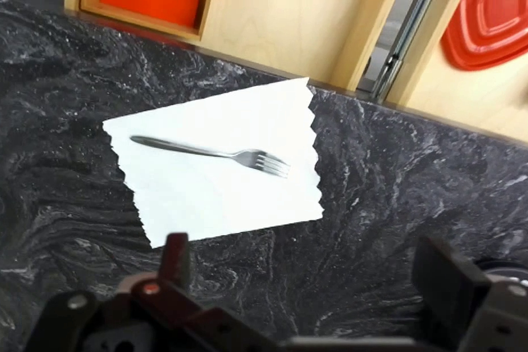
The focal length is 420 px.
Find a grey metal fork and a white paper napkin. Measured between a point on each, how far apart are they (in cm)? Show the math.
Grey metal fork: at (200, 152), depth ≈ 52.1 cm
White paper napkin: at (211, 197), depth ≈ 55.7 cm
Gap in the image plane ≈ 5.7 cm
Depth gap = 55.7 - 52.1 = 3.6 cm
Distance = √(gap in the image plane² + depth gap²) = √(5.7² + 3.6²) = 6.7 cm
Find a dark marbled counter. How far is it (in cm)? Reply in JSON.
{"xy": [58, 229], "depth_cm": 57.9}
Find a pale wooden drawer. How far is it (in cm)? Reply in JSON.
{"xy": [279, 33], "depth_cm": 59.7}
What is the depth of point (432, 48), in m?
0.536
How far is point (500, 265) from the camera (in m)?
0.622
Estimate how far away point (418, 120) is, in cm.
50.8
